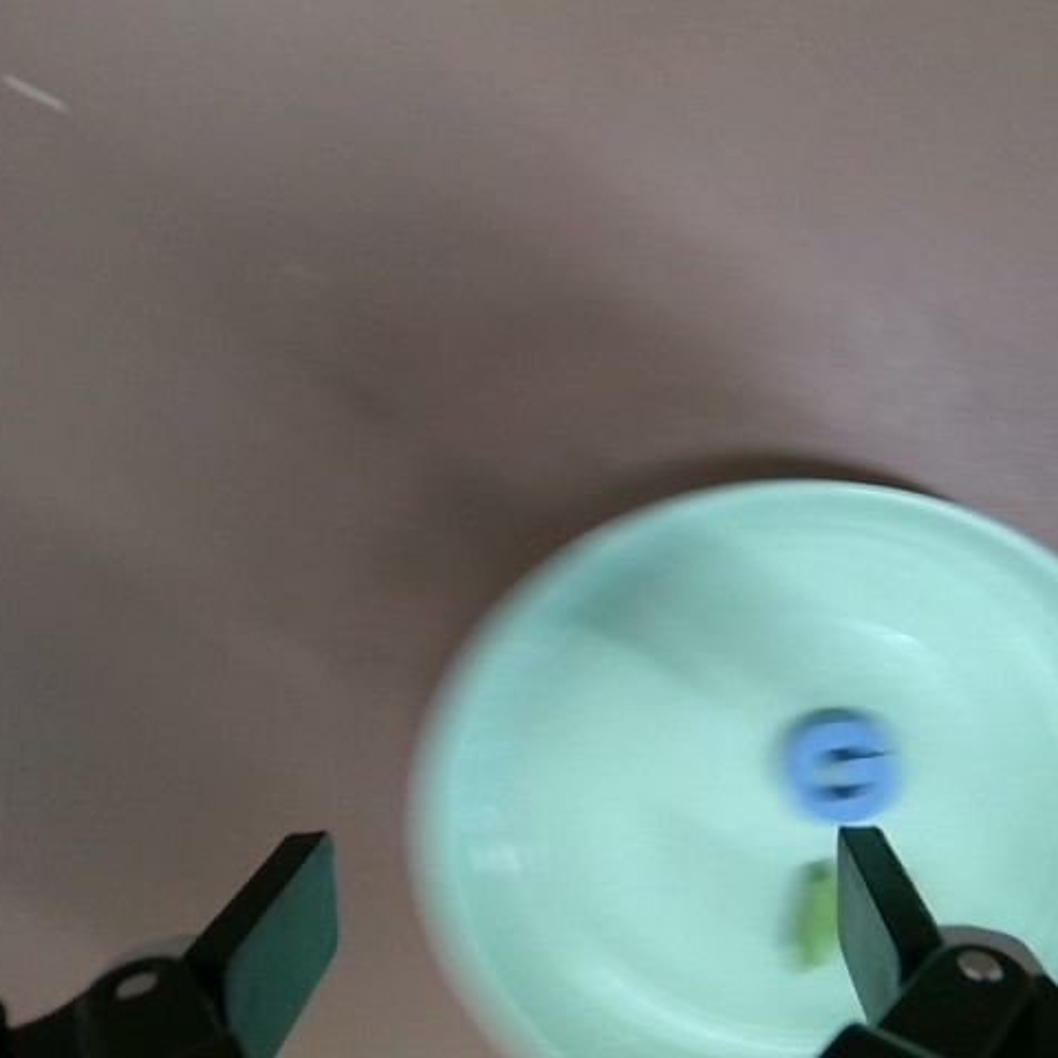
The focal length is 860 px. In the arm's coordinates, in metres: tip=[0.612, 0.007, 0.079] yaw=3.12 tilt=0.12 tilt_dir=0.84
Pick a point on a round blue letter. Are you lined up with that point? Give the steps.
Round blue letter: pixel (840, 761)
Going straight down, the gripper lands at: (620, 697)
Error right in the image ~ 0.059 m
Error up in the image ~ -0.017 m
Image right, in the arm's axes = (cos(yaw), sin(yaw)) = (cos(3.12), sin(3.12)) = (-1.000, 0.022)
Image up, in the arm's axes = (-sin(yaw), cos(yaw)) = (-0.022, -1.000)
Move = error right * image right + error up * image up = 0.059 * (-1.000, 0.022) + (-0.017) * (-0.022, -1.000) = (-0.059, 0.018) m
New position = tip + move = (0.612, 0.007) + (-0.059, 0.018) = (0.553, 0.025) m
Distance to move = sqrt((-0.059)**2 + 0.018**2) = 0.062 m
Lined up (within 0.02 m)? 0.062 >= 0.02, so no
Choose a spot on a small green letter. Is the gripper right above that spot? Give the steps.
Small green letter: pixel (814, 918)
Going straight down, the gripper lands at: (620, 697)
Error right in the image ~ 0.053 m
Error up in the image ~ -0.064 m
Image right, in the arm's axes = (cos(yaw), sin(yaw)) = (cos(3.12), sin(3.12)) = (-1.000, 0.022)
Image up, in the arm's axes = (-sin(yaw), cos(yaw)) = (-0.022, -1.000)
Move = error right * image right + error up * image up = 0.053 * (-1.000, 0.022) + (-0.064) * (-0.022, -1.000) = (-0.052, 0.065) m
New position = tip + move = (0.612, 0.007) + (-0.052, 0.065) = (0.560, 0.072) m
Distance to move = sqrt((-0.052)**2 + 0.065**2) = 0.083 m
Lined up (within 0.02 m)? 0.083 >= 0.02, so no
